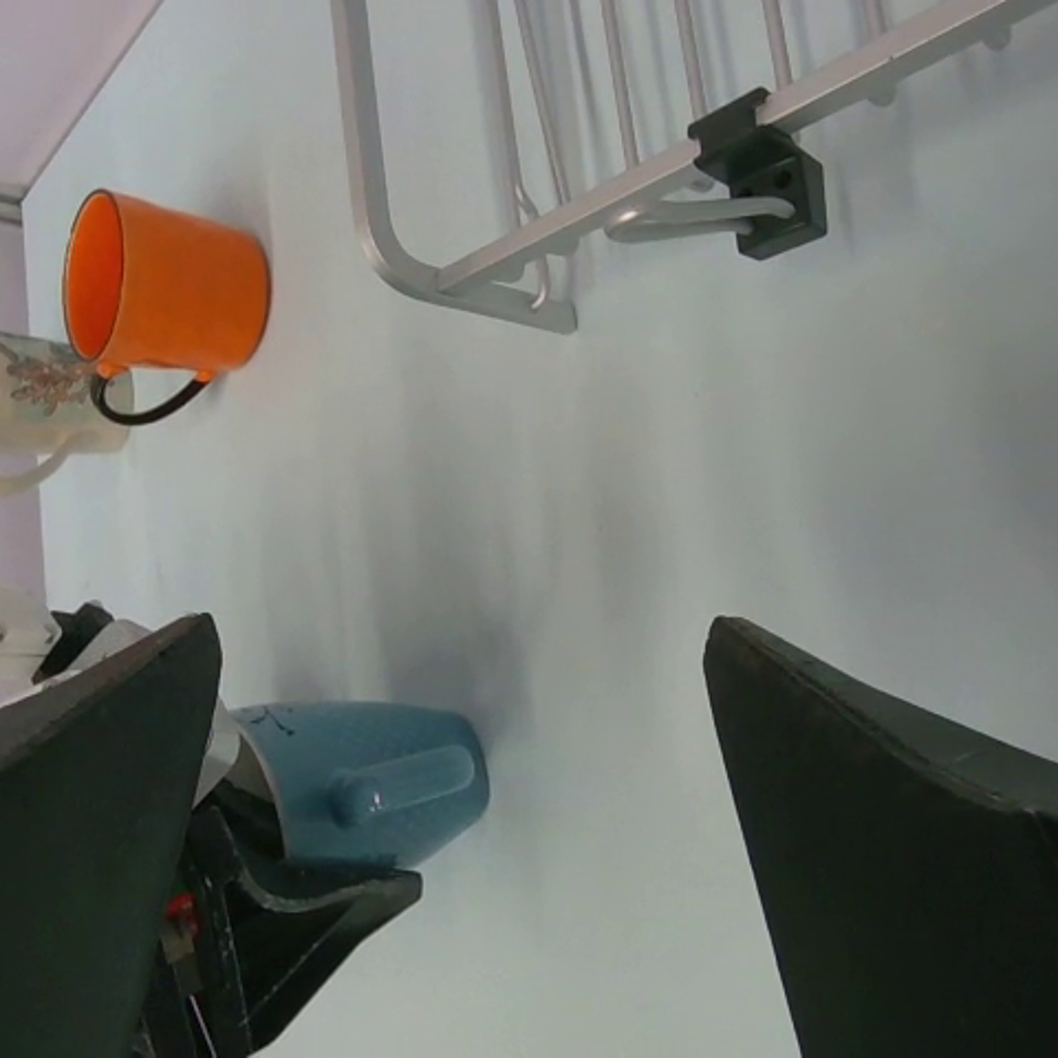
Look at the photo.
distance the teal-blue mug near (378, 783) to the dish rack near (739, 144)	21.4 cm
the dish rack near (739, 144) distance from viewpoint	19.9 cm
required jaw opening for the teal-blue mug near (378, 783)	5.9 cm
